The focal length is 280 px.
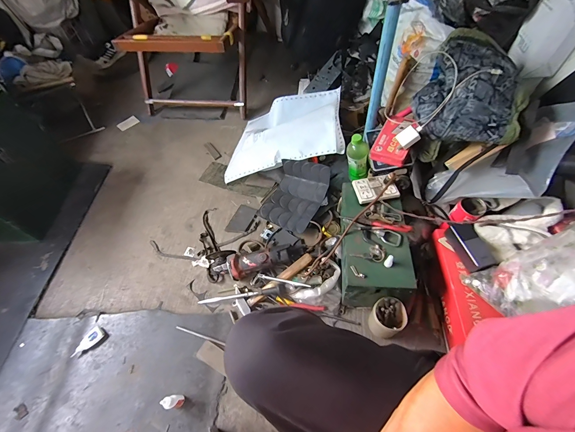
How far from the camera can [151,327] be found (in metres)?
0.780

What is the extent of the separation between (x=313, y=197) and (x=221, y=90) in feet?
3.157

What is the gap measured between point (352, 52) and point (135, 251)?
109.1 centimetres

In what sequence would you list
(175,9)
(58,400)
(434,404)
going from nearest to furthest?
(434,404) < (58,400) < (175,9)

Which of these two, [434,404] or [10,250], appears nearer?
[434,404]

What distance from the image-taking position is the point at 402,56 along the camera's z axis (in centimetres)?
84.4

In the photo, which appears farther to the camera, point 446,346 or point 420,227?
point 420,227

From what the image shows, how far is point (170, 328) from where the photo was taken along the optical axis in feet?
2.535

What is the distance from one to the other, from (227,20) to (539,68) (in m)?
1.077

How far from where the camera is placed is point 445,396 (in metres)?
0.293

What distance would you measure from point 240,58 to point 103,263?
2.985ft

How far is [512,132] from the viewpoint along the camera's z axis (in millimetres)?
649

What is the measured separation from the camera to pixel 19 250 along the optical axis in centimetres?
91.7

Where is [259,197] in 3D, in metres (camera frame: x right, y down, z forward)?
(-0.098, -0.067, 1.000)

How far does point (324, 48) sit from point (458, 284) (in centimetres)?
106.2

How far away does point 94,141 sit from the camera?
117.7cm

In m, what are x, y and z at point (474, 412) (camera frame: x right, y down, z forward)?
(0.182, 0.191, 0.276)

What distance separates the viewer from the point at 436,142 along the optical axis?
30.44 inches

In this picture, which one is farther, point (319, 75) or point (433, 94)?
point (319, 75)

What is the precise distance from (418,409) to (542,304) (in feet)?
1.310

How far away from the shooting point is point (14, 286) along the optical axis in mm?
850

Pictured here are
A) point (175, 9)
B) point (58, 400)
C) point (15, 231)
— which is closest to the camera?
point (58, 400)

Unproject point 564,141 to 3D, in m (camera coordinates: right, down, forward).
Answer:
(0.610, -0.163, 0.624)
